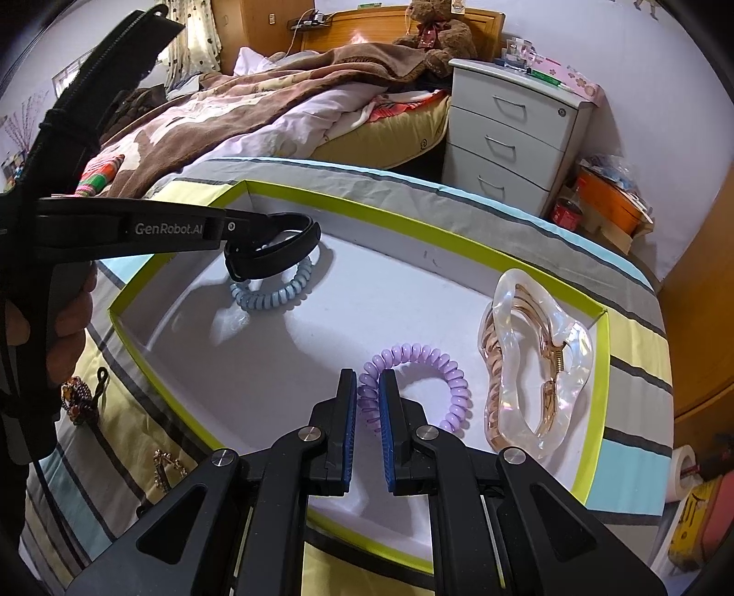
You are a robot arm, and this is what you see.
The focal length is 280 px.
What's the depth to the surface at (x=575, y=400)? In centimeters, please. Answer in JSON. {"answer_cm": 9.2}
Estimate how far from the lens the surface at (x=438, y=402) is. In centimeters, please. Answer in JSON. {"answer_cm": 13.0}
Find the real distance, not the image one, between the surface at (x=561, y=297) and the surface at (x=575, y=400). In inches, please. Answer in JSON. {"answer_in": 2.7}
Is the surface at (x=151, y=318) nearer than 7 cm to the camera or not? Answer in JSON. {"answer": false}
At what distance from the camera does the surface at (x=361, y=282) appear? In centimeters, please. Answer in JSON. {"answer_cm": 17.3}
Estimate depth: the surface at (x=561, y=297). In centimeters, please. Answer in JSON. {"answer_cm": 13.6}
